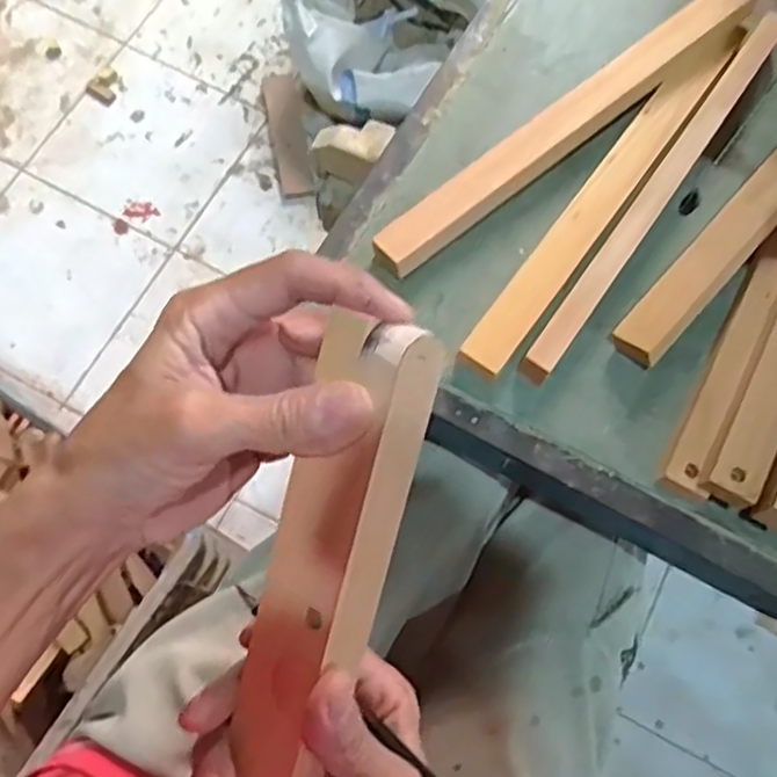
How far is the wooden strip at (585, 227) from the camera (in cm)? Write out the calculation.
Opposite edges: (729, 35), (479, 367)
True size ≈ 25.2 cm
Size in pixels = √((729 - 479)² + (367 - 35)²) = 416 px
Focal length ≈ 740 px
Depth = focal length × true size / size in pixels = 740 × 25.2 / 416 = 44.8 cm
